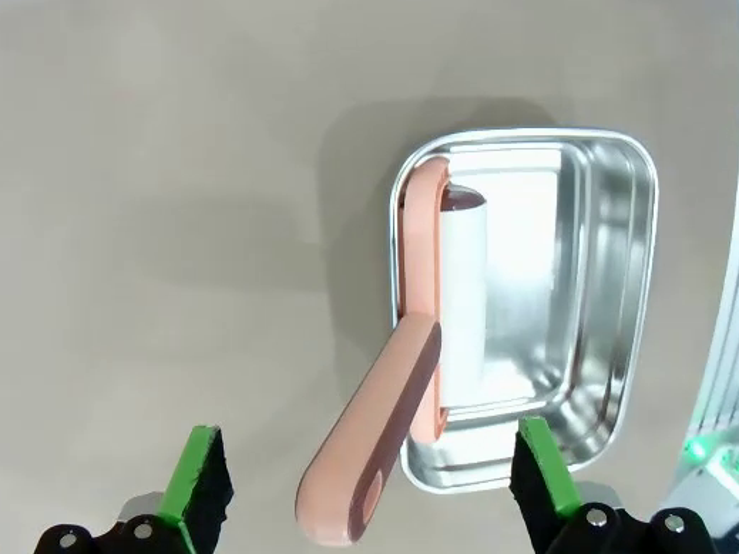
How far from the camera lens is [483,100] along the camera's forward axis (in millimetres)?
247

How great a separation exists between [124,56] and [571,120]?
23.2 centimetres

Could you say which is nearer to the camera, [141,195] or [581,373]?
[141,195]

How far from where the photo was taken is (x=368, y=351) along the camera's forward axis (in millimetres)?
288

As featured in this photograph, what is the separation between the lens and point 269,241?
0.26 m

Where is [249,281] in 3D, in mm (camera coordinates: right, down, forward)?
(-63, 2, 267)

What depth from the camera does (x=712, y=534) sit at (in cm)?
48.3

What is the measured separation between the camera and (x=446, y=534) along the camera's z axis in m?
0.35

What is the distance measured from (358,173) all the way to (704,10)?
9.29 inches

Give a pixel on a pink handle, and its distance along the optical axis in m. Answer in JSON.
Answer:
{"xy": [370, 462], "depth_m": 0.136}

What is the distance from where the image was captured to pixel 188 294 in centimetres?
26.5

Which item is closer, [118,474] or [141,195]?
[141,195]

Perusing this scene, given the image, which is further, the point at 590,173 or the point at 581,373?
the point at 581,373

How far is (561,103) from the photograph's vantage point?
25.1cm

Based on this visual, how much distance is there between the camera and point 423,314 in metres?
0.21

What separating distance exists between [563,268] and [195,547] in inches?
9.64

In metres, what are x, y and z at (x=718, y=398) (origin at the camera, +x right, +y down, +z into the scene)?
(0.439, 0.149, 0.535)

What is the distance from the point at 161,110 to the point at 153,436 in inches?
7.65
